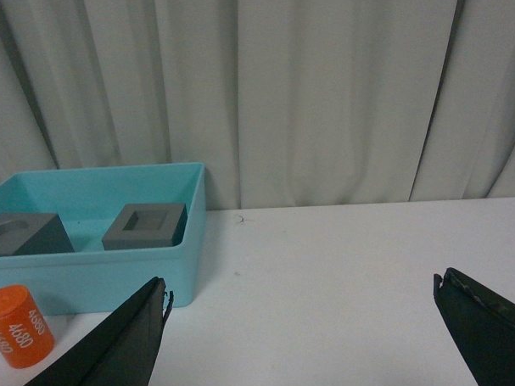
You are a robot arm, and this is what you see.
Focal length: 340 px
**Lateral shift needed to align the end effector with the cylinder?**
255 millimeters to the left

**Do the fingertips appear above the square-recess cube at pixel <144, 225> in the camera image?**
no

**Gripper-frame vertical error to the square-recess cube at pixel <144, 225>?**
188 millimeters down

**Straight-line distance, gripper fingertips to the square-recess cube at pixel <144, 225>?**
402 millimeters

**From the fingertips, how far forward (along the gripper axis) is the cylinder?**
154 millimeters

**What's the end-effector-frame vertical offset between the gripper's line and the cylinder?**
214 millimeters down

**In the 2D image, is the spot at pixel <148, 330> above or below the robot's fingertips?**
below

